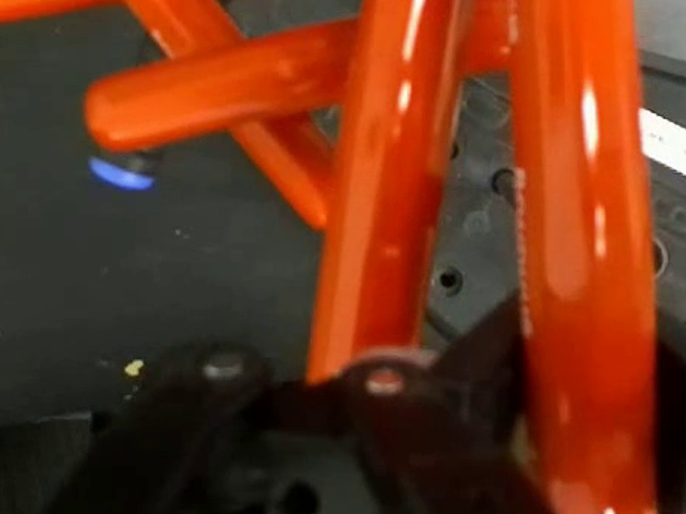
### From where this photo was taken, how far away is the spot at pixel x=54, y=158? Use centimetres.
42.5 cm

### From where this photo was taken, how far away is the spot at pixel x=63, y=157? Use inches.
16.8 in

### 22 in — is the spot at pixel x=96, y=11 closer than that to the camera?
yes

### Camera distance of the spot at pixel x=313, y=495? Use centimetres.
10.5 cm

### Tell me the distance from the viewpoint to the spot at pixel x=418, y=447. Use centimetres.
11.2 cm

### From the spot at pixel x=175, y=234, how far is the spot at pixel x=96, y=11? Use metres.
0.092 m

